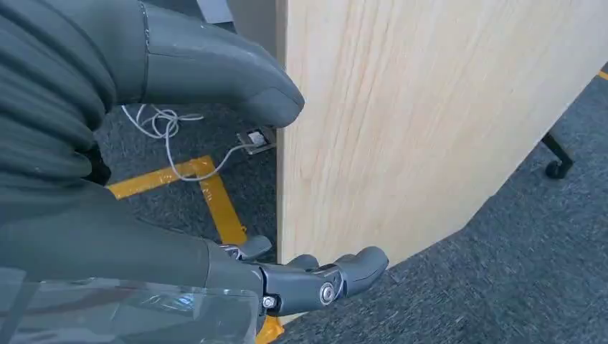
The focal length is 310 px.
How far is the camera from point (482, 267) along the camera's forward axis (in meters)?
0.809

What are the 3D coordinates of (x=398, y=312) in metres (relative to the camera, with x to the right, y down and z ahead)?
(0.216, 0.320, 0.712)

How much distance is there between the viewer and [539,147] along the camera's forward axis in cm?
115.7

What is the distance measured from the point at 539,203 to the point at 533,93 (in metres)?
0.700

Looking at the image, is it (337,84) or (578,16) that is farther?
(578,16)

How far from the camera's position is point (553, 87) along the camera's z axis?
0.471m

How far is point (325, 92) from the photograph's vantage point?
0.255 meters

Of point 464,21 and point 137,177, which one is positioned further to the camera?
point 137,177

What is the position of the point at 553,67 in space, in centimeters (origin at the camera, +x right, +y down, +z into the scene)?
(34.5, -14.8, 42.5)

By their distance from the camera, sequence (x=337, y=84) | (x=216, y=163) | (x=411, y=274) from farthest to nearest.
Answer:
(x=216, y=163), (x=411, y=274), (x=337, y=84)

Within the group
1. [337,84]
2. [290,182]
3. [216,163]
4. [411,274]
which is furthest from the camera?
[216,163]

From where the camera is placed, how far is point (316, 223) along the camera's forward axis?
0.415 meters

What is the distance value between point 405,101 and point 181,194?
729mm

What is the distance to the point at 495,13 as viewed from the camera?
0.937ft

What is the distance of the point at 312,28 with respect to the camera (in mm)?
208

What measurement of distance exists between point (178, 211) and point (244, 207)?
17.5 cm

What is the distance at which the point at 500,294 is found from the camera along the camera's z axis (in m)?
0.770

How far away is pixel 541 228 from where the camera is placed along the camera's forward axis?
91.7cm

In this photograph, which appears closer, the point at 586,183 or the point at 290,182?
the point at 290,182

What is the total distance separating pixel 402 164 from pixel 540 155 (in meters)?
1.032

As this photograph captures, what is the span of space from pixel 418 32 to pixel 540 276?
864 mm

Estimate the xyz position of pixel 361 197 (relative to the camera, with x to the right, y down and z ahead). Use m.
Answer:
(0.077, 0.032, 0.423)

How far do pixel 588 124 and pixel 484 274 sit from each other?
1004 mm
